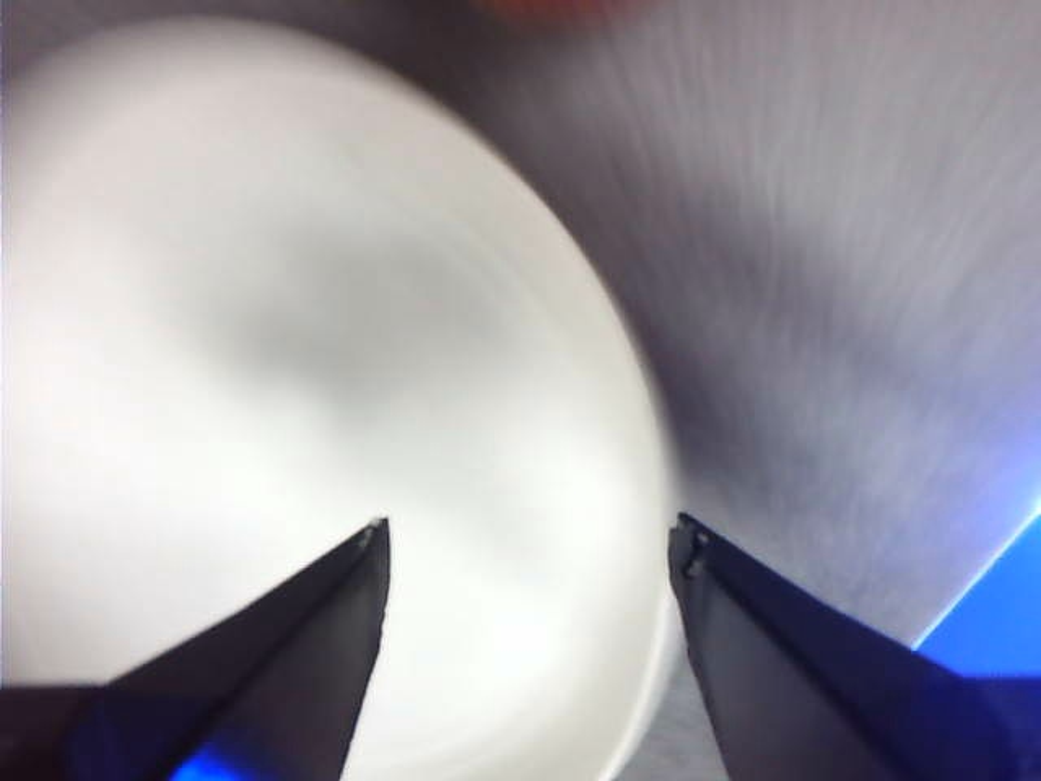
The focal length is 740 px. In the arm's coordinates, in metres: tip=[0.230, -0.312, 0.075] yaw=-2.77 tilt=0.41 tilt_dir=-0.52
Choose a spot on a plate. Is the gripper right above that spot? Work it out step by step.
Plate: at (244, 326)
Where the gripper would land: (600, 502)
Gap right in the image ≈ -0.094 m
Gap up in the image ≈ 0.044 m
Image right, in the arm's axes = (cos(yaw), sin(yaw)) = (cos(-2.77), sin(-2.77)) = (-0.932, -0.363)
Image up, in the arm's axes = (-sin(yaw), cos(yaw)) = (0.363, -0.932)
Move = gap right × image right + gap up × image up = -0.094 × (-0.932, -0.363) + 0.044 × (0.363, -0.932) = (0.104, -0.007) m
Goal = tip + move = (0.230, -0.312) + (0.104, -0.007) = (0.334, -0.319) m
Distance to move = √(0.104² + (-0.007)²) = 0.104 m
Lined up (within 0.02 m)? 0.104 ≥ 0.02, so no
